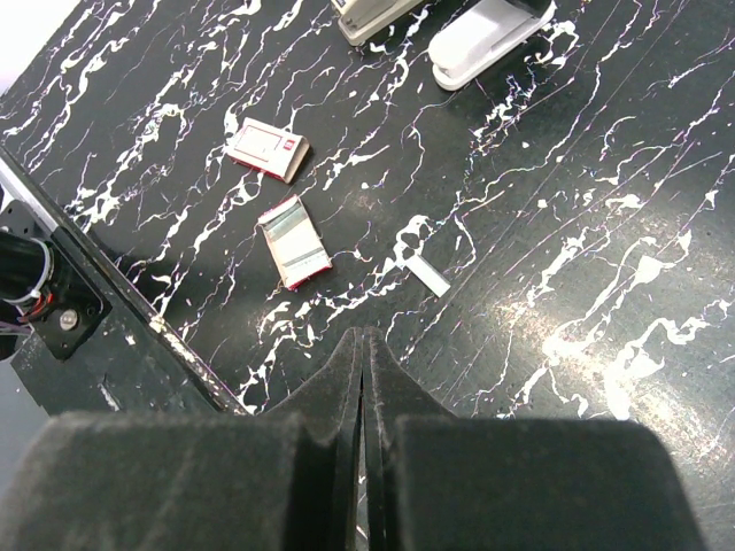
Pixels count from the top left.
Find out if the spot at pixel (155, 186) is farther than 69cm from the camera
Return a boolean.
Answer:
false
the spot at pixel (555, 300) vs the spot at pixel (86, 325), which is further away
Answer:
the spot at pixel (86, 325)
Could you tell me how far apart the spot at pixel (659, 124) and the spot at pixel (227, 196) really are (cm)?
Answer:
34.3cm
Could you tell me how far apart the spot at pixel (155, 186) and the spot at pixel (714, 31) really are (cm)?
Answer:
47.2cm
